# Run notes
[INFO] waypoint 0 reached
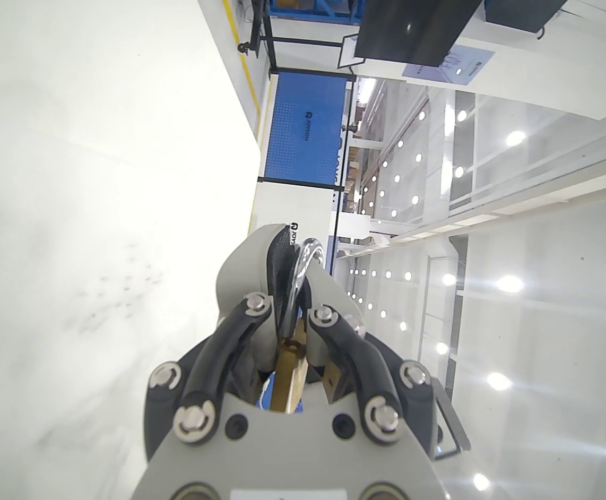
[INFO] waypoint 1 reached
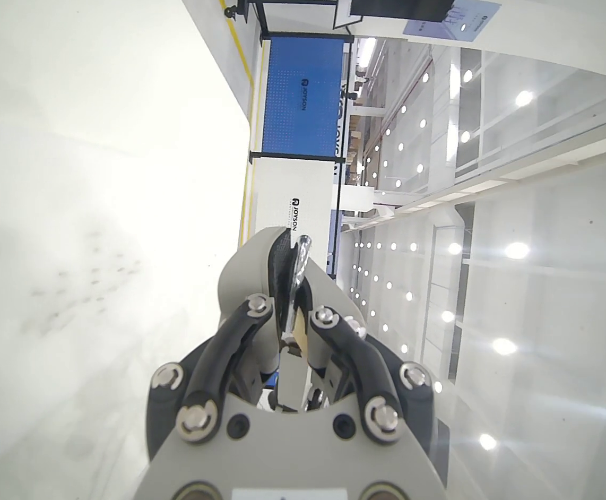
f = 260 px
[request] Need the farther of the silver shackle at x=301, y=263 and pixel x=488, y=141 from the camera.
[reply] Pixel x=488, y=141
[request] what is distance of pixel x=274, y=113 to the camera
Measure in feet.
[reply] 9.6 feet
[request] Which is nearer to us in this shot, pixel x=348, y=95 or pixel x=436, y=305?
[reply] Pixel x=348, y=95
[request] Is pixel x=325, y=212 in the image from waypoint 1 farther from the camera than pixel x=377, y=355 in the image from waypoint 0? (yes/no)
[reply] Yes
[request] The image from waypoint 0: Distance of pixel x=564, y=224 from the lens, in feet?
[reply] 11.9 feet
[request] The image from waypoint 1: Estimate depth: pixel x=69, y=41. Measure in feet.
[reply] 0.5 feet
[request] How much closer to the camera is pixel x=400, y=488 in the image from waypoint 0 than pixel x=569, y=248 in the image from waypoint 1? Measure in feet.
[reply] 11.0 feet
